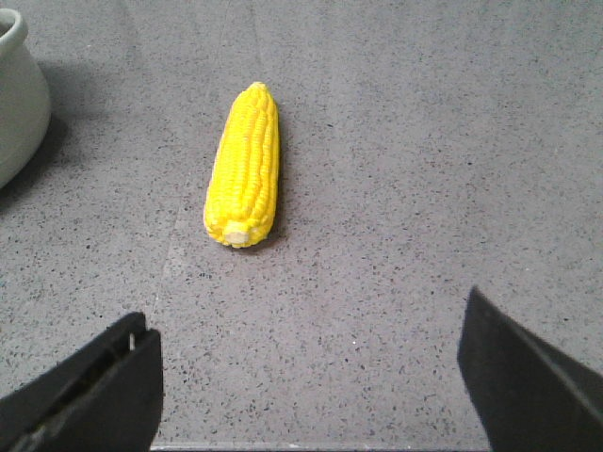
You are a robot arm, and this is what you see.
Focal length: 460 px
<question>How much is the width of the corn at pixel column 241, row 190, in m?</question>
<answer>~0.047 metres</answer>
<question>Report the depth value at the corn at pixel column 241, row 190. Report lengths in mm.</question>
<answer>~318 millimetres</answer>
